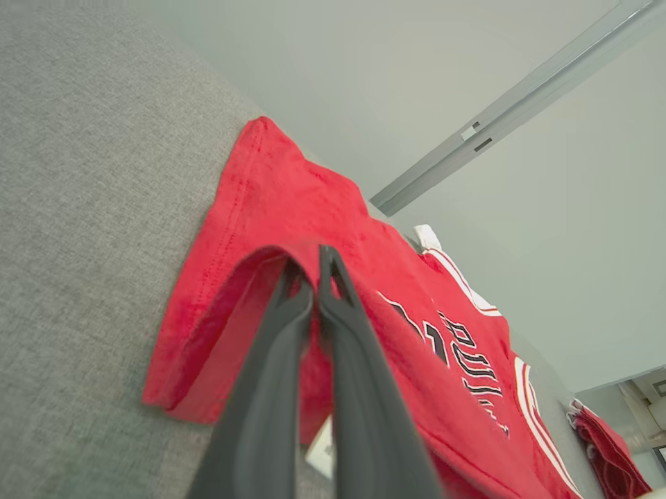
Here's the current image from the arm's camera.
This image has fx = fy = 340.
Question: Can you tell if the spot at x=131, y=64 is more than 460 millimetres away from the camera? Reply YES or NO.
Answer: NO

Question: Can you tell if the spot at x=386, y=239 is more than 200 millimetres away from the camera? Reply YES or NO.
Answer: YES

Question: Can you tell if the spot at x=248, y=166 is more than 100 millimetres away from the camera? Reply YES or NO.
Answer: YES

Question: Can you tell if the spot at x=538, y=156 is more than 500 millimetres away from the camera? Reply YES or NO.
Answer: YES

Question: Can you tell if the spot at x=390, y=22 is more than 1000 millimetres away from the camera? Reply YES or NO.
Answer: NO

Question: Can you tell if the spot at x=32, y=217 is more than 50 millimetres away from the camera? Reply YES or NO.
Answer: YES

